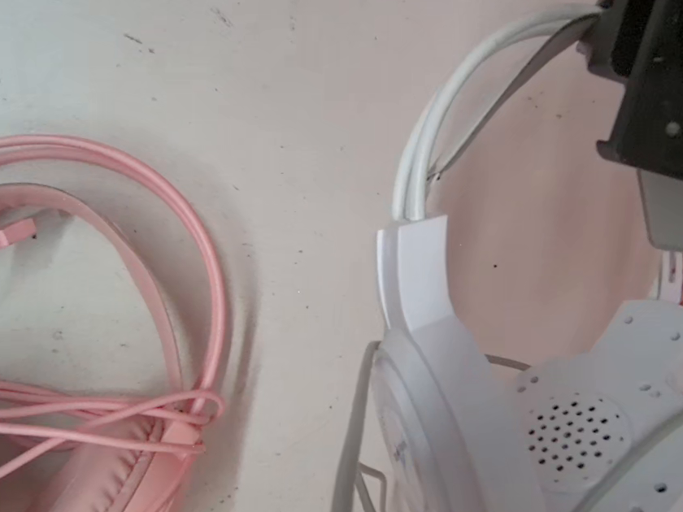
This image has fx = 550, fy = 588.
What's the z-distance of the point at (232, 155) from the camera? Report lengths in mm. Answer: 343
Report the depth value at the point at (576, 263). Report lengths in mm. Answer: 474
Which is the more distant of the point at (498, 259) and the point at (400, 14)? Answer: point at (498, 259)
What distance separates the point at (400, 14) from the point at (232, 155)? Report lengths in mm. Answer: 152
The point at (604, 0) vs the point at (445, 10): is the first one farther from the camera? Answer: Nope
